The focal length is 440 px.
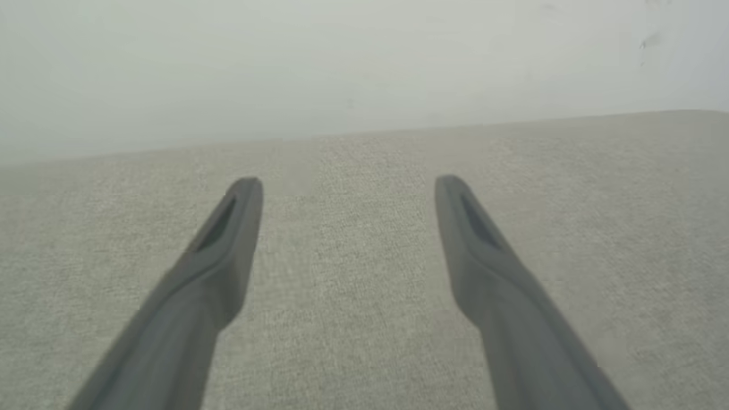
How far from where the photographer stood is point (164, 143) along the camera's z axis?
0.537m

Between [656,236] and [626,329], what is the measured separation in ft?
0.309

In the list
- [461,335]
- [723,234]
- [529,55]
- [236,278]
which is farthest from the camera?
[529,55]

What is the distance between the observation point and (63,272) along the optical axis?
0.241 meters

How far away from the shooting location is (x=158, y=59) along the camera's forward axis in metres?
0.476

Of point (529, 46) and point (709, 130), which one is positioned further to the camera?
point (529, 46)

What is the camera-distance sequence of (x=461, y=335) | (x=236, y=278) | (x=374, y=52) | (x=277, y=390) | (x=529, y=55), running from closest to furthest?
(x=236, y=278) → (x=277, y=390) → (x=461, y=335) → (x=374, y=52) → (x=529, y=55)

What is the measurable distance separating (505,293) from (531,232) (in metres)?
0.229

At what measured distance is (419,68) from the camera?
0.572 m

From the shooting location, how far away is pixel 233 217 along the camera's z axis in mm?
88

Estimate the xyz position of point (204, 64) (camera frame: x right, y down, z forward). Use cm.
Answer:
(-18.6, -16.3, 49.3)

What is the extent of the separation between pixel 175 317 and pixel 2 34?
0.524 meters

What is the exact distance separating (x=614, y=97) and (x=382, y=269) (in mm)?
635

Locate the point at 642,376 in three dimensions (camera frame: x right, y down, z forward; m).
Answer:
(0.131, 0.081, 0.210)

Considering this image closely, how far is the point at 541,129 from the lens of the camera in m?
0.423

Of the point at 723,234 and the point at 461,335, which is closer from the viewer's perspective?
the point at 461,335

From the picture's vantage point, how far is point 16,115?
471mm

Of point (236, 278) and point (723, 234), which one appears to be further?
point (723, 234)

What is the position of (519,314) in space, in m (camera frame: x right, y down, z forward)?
(0.024, 0.017, 0.071)

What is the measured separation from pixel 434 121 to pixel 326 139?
0.940 ft

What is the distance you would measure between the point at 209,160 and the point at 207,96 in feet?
0.666

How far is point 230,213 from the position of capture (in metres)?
0.090

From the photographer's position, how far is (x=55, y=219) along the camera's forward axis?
280mm
